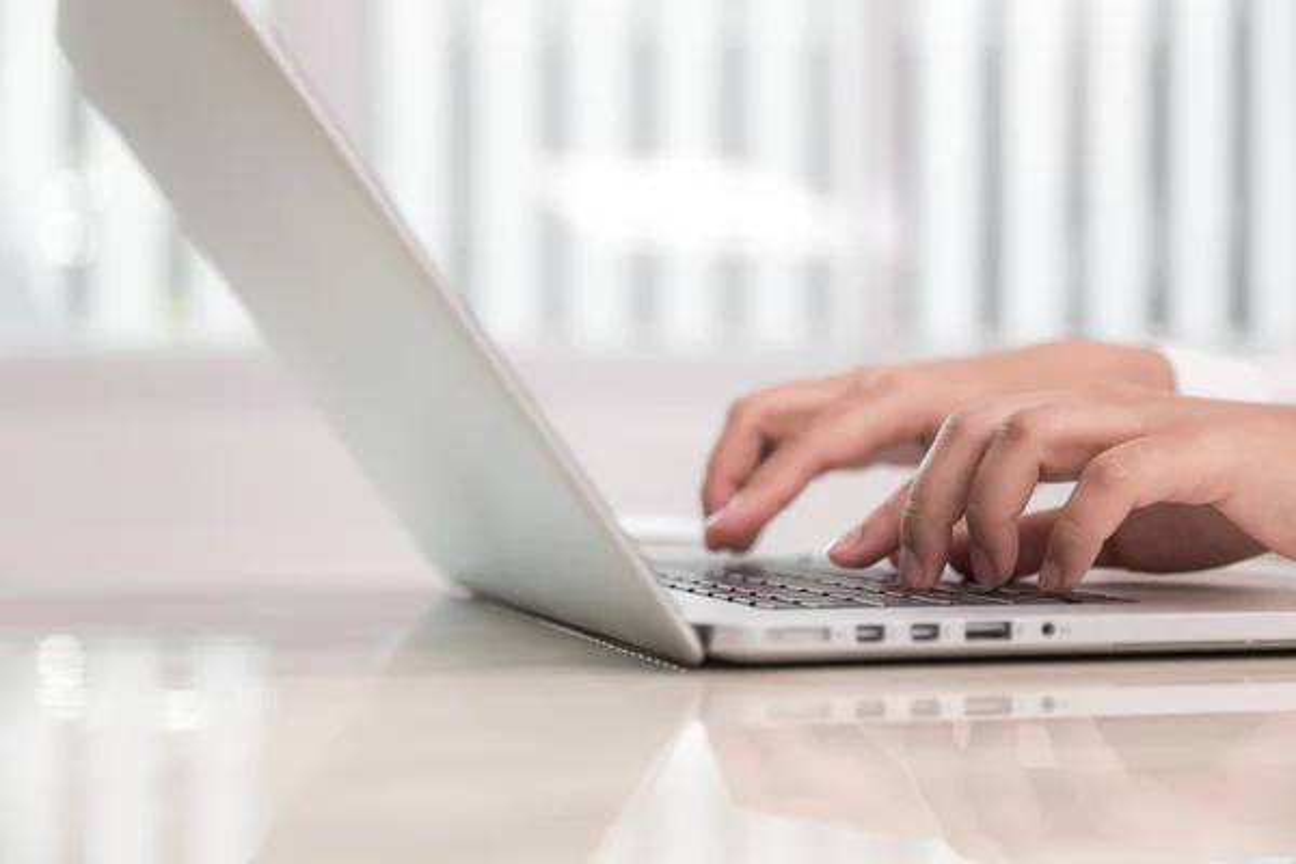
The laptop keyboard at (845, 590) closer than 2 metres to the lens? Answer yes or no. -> Yes.
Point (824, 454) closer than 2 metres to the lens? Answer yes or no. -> Yes.
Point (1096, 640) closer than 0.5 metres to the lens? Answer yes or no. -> No.
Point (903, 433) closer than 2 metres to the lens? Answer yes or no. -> Yes.
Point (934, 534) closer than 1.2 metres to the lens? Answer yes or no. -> Yes.
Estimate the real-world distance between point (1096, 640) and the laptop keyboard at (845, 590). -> Between point (1096, 640) and the laptop keyboard at (845, 590), the distance is 8.3 centimetres.
